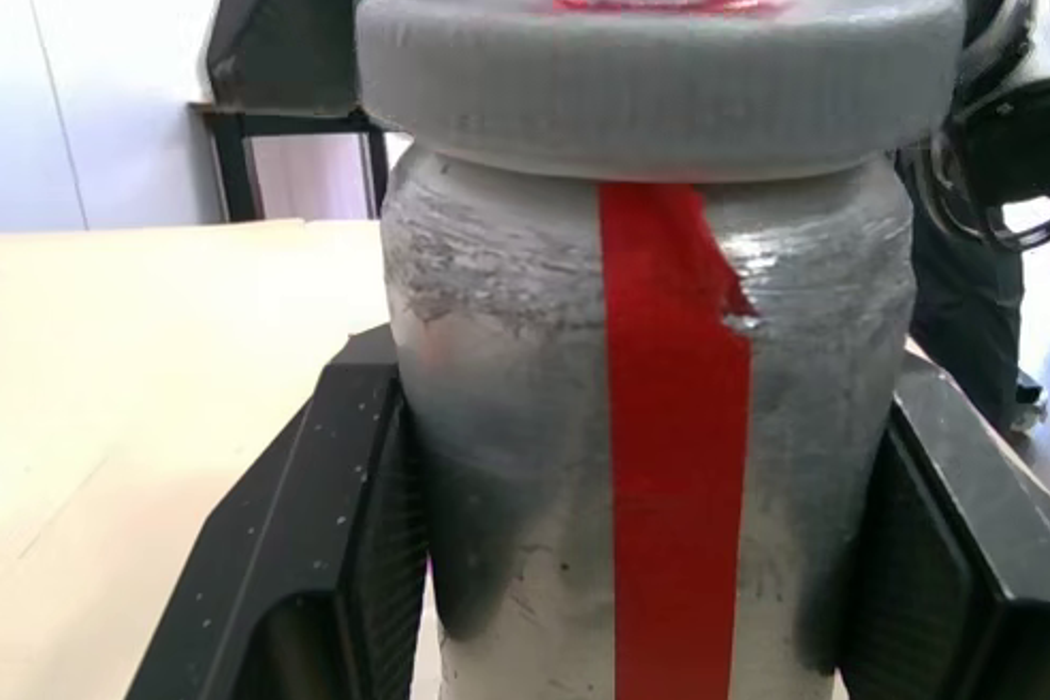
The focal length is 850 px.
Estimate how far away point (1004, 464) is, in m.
0.066
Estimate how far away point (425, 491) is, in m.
0.077
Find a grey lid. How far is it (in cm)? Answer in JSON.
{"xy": [750, 71], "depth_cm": 5.5}
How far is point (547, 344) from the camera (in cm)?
6.0
